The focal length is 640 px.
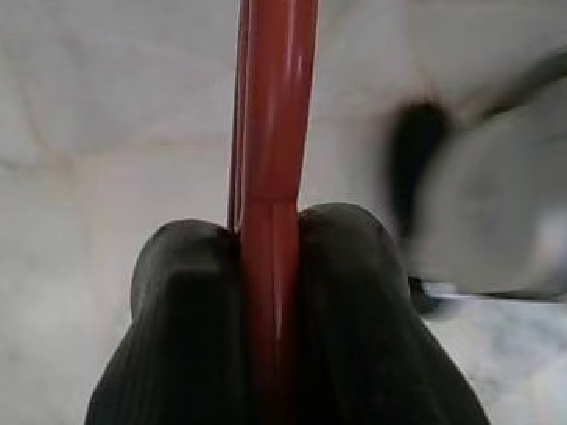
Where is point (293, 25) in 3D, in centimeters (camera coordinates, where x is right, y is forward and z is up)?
(0.1, 7.5, 2.2)

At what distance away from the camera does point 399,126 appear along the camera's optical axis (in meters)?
0.599

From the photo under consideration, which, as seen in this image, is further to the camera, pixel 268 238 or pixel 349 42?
pixel 349 42

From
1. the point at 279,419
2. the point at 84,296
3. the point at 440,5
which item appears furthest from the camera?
the point at 84,296

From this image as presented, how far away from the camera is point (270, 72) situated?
0.249ft

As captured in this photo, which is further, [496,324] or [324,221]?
[496,324]

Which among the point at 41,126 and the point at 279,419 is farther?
the point at 41,126

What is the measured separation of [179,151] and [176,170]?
0.063 feet

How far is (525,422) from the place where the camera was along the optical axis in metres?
0.666

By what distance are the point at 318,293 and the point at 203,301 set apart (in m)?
0.013

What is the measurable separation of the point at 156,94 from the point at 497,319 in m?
0.401

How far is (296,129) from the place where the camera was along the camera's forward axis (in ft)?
0.256

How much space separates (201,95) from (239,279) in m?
0.545

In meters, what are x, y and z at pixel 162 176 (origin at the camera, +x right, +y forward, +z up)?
(-0.121, 0.622, 0.035)

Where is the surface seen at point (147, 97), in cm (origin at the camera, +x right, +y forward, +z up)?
(-13.3, 60.6, 11.3)

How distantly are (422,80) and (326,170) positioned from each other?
0.120m

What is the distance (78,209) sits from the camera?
639mm

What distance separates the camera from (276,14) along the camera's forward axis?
2.97 inches

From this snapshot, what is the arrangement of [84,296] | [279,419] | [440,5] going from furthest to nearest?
[84,296] > [440,5] > [279,419]

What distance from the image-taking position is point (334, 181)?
2.006 feet

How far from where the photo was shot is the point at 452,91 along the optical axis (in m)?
0.591

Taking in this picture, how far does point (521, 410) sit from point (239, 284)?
665 millimetres

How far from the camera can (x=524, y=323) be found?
0.644 m
